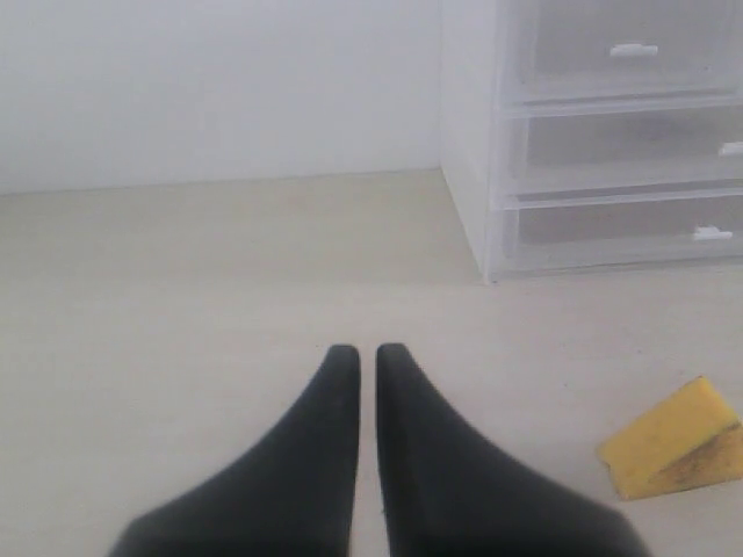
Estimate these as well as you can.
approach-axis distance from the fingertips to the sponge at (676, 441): 5.7 inches
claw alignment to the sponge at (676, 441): 6.2 inches to the right; 4.9 inches down
